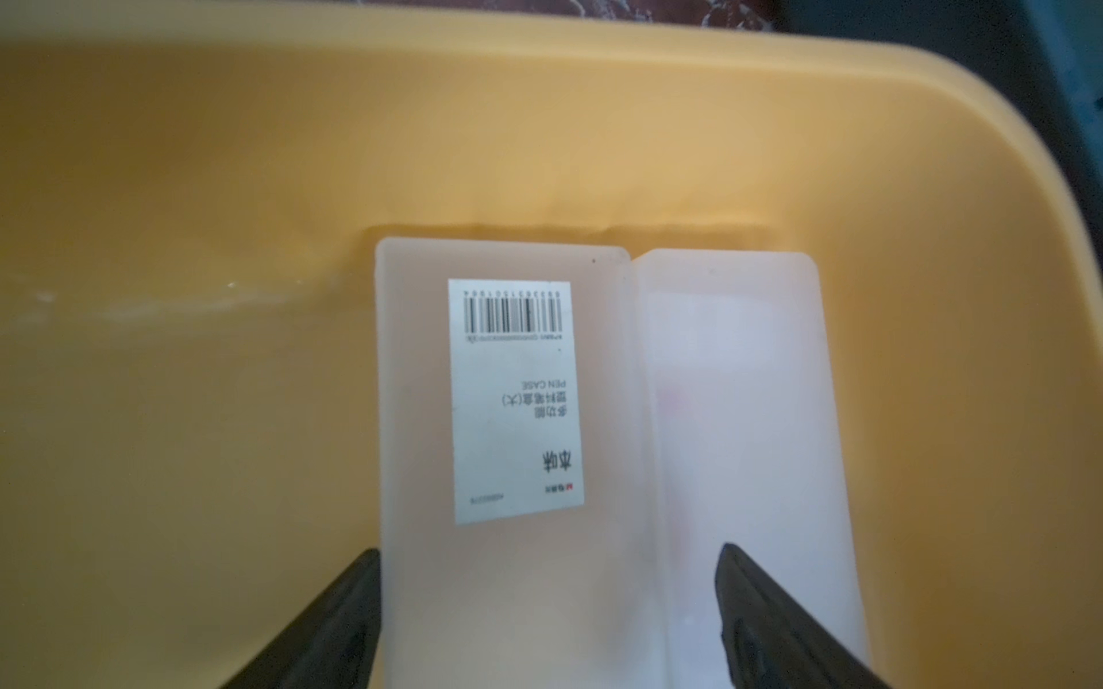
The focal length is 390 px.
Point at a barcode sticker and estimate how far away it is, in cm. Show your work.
Pixel: (511, 319)
Endpoints: (452, 401), (577, 397)
Size in the image = √((577 − 452)² + (401 − 397)²) = 125 px
Actual size ≈ 3.2 cm
Depth = focal length × actual size ÷ size in the image = 390 × 3.2 ÷ 125 = 10.0 cm
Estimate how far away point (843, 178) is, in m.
0.109
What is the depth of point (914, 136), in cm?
9.6
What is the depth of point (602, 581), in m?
0.098
